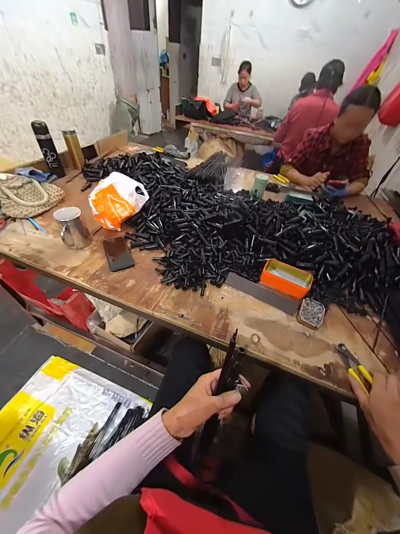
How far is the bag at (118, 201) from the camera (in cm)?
75.3
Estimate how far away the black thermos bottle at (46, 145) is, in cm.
97.6
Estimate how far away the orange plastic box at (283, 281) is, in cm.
66.4
